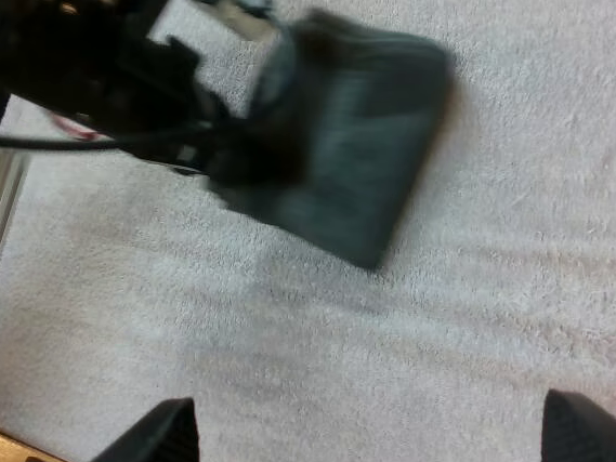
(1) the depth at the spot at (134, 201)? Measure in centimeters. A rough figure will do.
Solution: 59
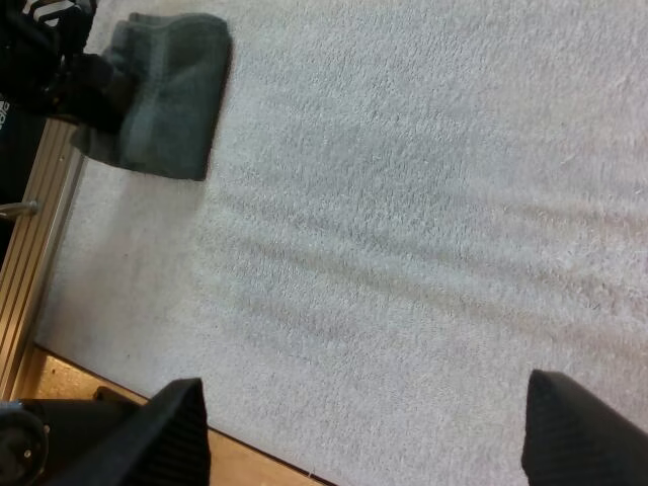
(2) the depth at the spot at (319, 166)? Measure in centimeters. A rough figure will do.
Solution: 50
